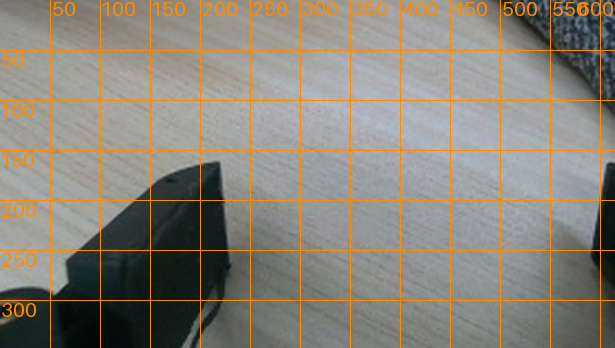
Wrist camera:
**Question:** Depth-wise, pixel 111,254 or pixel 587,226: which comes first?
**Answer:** pixel 111,254

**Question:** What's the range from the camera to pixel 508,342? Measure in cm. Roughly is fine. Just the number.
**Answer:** 9

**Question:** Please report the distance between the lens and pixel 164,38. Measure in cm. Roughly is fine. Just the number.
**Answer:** 14

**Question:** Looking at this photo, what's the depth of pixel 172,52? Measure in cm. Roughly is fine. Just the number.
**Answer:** 14

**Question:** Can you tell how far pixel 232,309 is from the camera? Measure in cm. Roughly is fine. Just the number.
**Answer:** 10

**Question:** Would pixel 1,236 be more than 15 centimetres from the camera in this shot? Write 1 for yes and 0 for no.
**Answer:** 0

